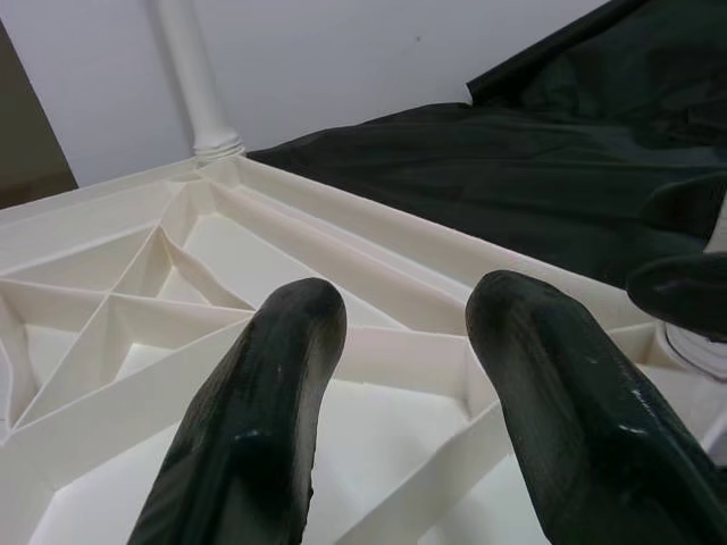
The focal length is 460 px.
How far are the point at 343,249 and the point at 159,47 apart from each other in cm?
36.1

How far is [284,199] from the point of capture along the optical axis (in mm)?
373

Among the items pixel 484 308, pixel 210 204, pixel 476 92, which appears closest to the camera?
pixel 484 308

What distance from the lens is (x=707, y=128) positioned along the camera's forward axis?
1.630 ft

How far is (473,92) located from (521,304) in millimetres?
682

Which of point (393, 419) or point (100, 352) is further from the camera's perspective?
point (100, 352)

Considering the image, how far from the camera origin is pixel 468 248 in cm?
24.2

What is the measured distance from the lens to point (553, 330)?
0.07 metres

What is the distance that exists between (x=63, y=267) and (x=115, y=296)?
0.240 feet

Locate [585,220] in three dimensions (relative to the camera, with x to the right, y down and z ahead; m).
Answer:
(0.151, -0.035, 0.317)

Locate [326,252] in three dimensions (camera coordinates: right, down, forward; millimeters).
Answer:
(-24, -12, 278)

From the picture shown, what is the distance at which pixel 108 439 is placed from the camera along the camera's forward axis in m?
0.17

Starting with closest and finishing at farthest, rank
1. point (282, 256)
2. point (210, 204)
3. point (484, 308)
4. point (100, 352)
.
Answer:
point (484, 308), point (100, 352), point (282, 256), point (210, 204)

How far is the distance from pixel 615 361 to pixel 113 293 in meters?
0.23

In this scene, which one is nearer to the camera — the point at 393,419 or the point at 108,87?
the point at 393,419

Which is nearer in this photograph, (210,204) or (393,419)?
(393,419)

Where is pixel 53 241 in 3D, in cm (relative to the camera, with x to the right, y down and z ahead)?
(-20.0, -2.0, 29.3)

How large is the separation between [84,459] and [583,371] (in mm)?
174

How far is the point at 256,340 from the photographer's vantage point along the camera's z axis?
0.233ft

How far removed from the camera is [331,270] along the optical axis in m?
0.27

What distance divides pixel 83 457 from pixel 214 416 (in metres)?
0.14

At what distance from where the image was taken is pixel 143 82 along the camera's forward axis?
476 millimetres

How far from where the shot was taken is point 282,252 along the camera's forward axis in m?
0.31
